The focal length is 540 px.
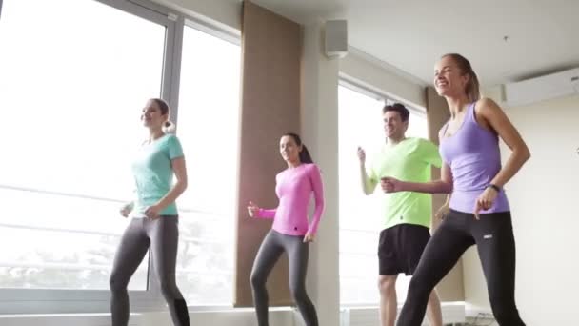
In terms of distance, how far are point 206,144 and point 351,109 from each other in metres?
1.69

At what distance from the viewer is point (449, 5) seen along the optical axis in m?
3.77

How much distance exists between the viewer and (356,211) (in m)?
4.79

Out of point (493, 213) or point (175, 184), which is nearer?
point (493, 213)

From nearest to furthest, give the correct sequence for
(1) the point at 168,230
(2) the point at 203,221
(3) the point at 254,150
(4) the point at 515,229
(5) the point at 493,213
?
(5) the point at 493,213 → (1) the point at 168,230 → (3) the point at 254,150 → (2) the point at 203,221 → (4) the point at 515,229

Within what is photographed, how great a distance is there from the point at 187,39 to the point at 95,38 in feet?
2.05

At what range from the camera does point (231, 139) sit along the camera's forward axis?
3.60 m

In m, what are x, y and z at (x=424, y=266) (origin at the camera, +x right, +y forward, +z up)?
(0.43, 1.73, -0.33)

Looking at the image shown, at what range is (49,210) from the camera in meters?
2.95

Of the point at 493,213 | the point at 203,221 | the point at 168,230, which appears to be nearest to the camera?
the point at 493,213

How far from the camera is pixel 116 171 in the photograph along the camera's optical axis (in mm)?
3125

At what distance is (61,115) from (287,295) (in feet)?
5.77

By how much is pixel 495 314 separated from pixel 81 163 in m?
2.31

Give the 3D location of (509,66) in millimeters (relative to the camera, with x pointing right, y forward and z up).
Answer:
(1977, 4859, 870)

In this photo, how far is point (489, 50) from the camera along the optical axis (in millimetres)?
4539

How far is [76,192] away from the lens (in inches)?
119

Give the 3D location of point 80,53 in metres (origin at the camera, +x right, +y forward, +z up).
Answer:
(-1.20, 3.09, 0.62)

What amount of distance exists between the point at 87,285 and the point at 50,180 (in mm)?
625

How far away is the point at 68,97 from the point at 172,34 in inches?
29.5

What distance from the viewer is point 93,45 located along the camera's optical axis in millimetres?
3154

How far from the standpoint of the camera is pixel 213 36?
3.69m

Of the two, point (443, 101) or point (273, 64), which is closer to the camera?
point (273, 64)

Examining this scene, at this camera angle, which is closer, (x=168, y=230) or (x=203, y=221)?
(x=168, y=230)
